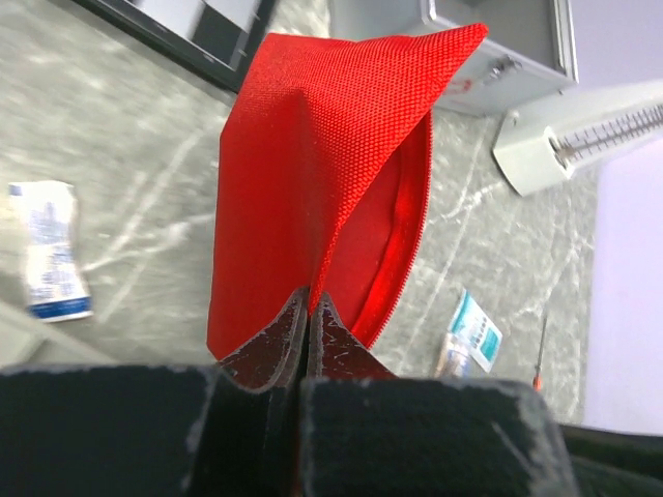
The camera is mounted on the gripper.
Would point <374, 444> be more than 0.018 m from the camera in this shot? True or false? True.
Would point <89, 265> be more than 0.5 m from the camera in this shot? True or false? False.
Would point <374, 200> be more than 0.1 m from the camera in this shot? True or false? True.
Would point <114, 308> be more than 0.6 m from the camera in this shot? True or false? False.
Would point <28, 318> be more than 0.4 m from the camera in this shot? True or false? False.
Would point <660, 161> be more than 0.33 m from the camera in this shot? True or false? True.
